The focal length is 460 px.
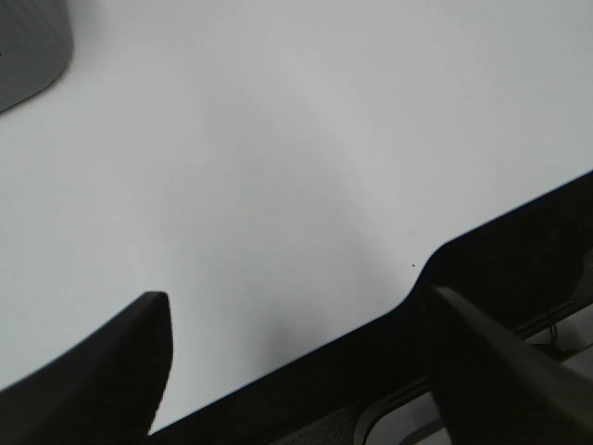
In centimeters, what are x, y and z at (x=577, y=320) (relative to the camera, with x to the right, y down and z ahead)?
(40.1, 16.7, 65.4)

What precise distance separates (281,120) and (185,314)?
16.1 centimetres

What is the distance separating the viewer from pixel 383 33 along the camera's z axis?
14.82 inches

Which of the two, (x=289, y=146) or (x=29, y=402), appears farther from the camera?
(x=289, y=146)

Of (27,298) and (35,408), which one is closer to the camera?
(35,408)

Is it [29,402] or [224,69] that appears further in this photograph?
[224,69]

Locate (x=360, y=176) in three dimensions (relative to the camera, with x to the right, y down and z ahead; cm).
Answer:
(5.0, -1.9, 34.3)

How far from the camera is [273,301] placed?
31.7 centimetres

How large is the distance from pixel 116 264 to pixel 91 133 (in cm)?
10.6

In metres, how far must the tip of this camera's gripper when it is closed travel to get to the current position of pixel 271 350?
0.200

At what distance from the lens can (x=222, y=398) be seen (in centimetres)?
30.4

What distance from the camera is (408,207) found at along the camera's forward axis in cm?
33.5

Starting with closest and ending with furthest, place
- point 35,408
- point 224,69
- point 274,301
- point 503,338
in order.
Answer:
1. point 35,408
2. point 503,338
3. point 274,301
4. point 224,69

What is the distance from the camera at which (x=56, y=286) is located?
1.060ft

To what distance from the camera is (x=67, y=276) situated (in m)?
0.325

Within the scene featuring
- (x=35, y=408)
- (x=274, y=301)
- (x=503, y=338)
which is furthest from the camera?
(x=274, y=301)

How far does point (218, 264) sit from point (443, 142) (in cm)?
19.2

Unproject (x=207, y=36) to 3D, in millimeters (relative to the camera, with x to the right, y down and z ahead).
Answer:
(-72, -136, 379)

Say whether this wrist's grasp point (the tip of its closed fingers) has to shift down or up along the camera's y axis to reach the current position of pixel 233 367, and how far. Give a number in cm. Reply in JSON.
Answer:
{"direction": "down", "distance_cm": 7.8}

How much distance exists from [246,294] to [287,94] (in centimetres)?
15.9

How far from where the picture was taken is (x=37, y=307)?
319mm

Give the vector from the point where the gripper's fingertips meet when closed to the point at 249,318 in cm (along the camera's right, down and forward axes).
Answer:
(-3.1, 4.8, 19.4)

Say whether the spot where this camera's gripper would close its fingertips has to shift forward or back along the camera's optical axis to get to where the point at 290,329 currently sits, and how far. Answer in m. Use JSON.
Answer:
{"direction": "forward", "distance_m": 0.191}

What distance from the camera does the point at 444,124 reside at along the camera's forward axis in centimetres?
35.3

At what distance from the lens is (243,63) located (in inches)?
14.62

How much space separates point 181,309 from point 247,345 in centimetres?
5.3

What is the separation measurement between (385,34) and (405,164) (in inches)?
4.47
